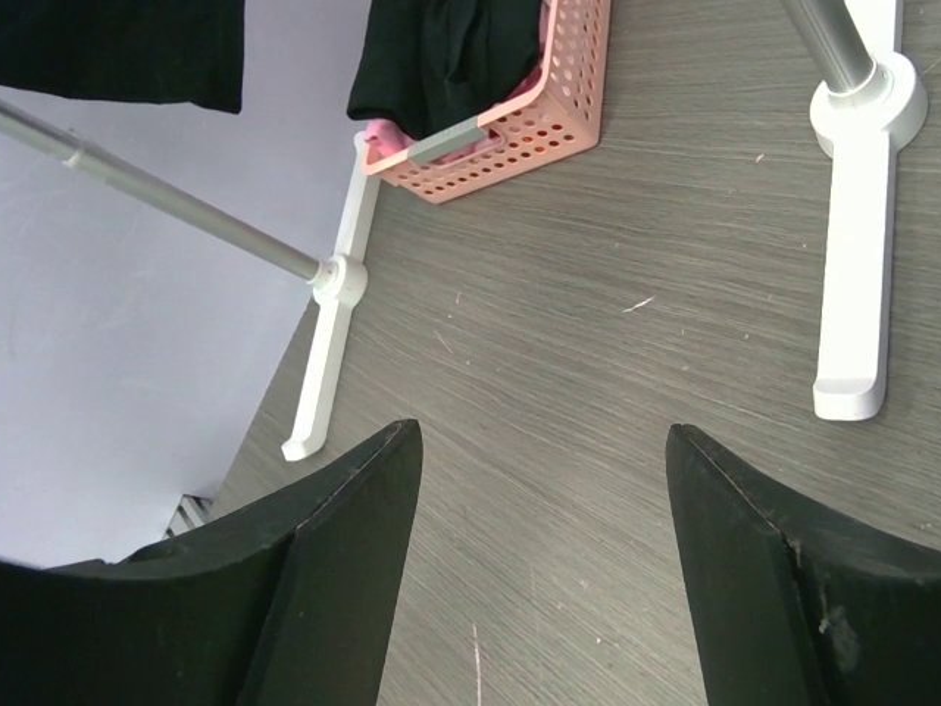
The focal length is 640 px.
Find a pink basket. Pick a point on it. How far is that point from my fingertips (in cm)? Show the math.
Where the fingertips would meet: at (539, 437), depth: about 14.9 cm
Pink basket: at (540, 128), depth: about 48.9 cm
Ahead = object depth - fingertip depth = 48.9 - 14.9 = 34.0 cm
Right of the fingertips: about -0.6 cm
Down from the fingertips: about -19.7 cm
Distance = sqrt(ahead^2 + right^2 + down^2) = sqrt(34.0^2 + (-0.6)^2 + (-19.7)^2) = 39.3 cm
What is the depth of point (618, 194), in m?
0.482
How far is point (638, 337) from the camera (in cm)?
43.1
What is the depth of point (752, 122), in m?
0.427
